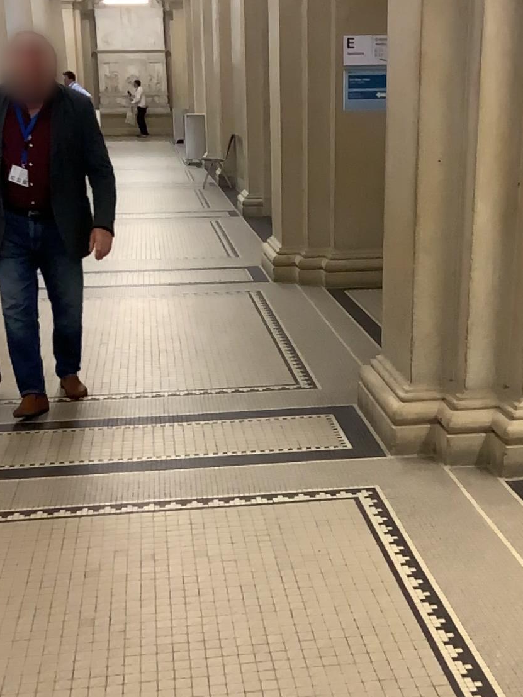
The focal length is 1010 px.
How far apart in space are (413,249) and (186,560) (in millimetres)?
1722

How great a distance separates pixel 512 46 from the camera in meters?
3.76

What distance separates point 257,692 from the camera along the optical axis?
249 cm

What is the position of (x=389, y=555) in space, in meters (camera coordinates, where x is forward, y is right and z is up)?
(3.24, 0.42, -0.68)

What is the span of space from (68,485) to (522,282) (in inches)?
75.8

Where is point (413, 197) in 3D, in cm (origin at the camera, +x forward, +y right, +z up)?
(420, 63, 63)

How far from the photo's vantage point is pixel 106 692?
98.7 inches

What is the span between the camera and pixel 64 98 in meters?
4.63

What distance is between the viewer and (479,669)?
257 cm

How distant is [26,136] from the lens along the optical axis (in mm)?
4591

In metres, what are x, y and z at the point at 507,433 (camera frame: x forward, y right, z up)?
(3.90, 0.96, -0.33)

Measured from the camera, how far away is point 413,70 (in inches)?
159

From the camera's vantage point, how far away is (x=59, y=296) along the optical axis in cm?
478

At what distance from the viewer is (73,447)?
428cm
